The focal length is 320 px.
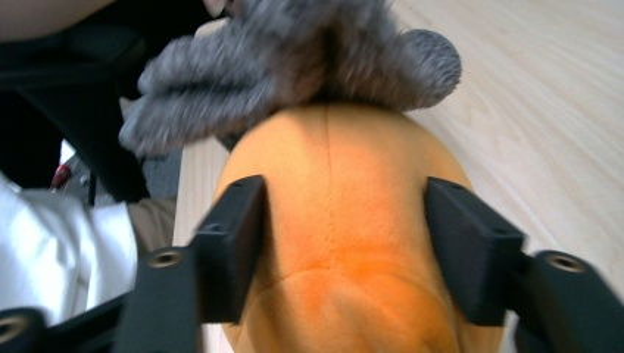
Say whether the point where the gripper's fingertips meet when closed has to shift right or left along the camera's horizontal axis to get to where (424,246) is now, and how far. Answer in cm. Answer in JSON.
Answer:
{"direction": "right", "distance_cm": 2.1}

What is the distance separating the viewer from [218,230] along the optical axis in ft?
0.224

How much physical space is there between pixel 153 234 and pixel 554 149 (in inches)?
14.16

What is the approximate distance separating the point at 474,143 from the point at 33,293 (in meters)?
0.360

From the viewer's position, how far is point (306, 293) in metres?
0.074

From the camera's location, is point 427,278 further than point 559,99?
No

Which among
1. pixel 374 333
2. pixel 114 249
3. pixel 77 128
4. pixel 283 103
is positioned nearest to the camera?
pixel 374 333

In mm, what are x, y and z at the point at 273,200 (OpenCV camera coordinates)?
(-11, 7, 92)

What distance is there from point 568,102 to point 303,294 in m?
0.287

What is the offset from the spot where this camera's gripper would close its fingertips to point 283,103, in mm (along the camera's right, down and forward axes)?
(-19, -33, 3)

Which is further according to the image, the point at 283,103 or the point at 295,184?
the point at 283,103

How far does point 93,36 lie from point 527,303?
1.481ft

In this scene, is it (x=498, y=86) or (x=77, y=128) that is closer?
(x=498, y=86)

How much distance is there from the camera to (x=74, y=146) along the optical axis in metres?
0.450

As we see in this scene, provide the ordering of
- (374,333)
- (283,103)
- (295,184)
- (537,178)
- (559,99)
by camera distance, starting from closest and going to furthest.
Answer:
(374,333) → (295,184) → (283,103) → (537,178) → (559,99)

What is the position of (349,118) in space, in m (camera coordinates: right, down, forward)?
(0.013, -0.020, 0.108)

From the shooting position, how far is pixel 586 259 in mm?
171

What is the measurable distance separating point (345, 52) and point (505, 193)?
0.522 ft

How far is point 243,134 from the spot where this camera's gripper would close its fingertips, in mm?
50

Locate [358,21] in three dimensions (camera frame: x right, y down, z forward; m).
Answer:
(0.015, -0.051, 0.105)

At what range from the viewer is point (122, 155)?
47.1 cm

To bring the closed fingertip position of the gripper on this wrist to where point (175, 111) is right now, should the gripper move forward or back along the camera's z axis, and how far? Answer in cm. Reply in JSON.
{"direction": "forward", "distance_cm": 2.1}

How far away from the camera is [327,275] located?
0.075 metres

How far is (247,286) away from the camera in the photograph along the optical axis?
0.079m

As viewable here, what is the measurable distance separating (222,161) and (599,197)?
0.867ft

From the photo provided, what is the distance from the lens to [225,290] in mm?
70

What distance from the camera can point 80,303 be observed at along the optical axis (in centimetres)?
26.4
